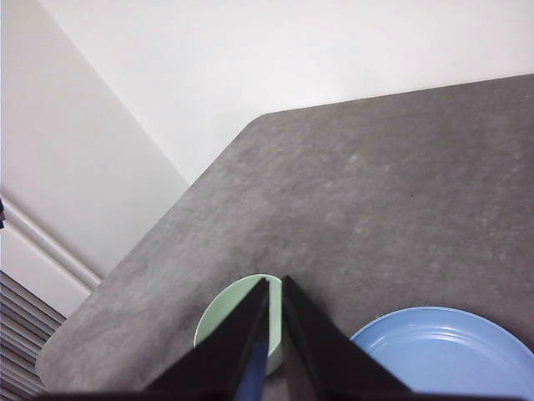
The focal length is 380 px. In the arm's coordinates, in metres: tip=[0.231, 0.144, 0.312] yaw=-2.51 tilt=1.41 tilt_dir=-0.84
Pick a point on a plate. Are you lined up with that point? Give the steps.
Plate: at (441, 351)
Spot straight below the gripper: below the picture
Gap right in the picture ≈ 0.028 m
Gap up in the picture ≈ 0.150 m
Picture right, in the arm's axes = (cos(yaw), sin(yaw)) = (cos(-2.51), sin(-2.51)) = (-0.807, -0.590)
Picture up, in the arm's axes = (-sin(yaw), cos(yaw)) = (0.590, -0.807)
Move = gap right * picture right + gap up * picture up = 0.028 * (-0.807, -0.590) + 0.150 * (0.590, -0.807) = (0.066, -0.138) m
Target = tip + move = (0.231, 0.144) + (0.066, -0.138) = (0.297, 0.006) m
Distance to move = sqrt(0.066^2 + (-0.138)^2) = 0.153 m
Lined up (within 0.02 m)? 0.153 >= 0.02, so no
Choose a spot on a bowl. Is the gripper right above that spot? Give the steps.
Bowl: at (220, 310)
Spot straight below the gripper: below the picture
Gap right in the picture ≈ -0.229 m
Gap up in the picture ≈ 0.281 m
Picture right, in the arm's axes = (cos(yaw), sin(yaw)) = (cos(-2.51), sin(-2.51)) = (-0.807, -0.590)
Picture up, in the arm's axes = (-sin(yaw), cos(yaw)) = (0.590, -0.807)
Move = gap right * picture right + gap up * picture up = -0.229 * (-0.807, -0.590) + 0.281 * (0.590, -0.807) = (0.351, -0.092) m
Target = tip + move = (0.231, 0.144) + (0.351, -0.092) = (0.582, 0.052) m
Distance to move = sqrt(0.351^2 + (-0.092)^2) = 0.363 m
Lined up (within 0.02 m)? 0.363 >= 0.02, so no
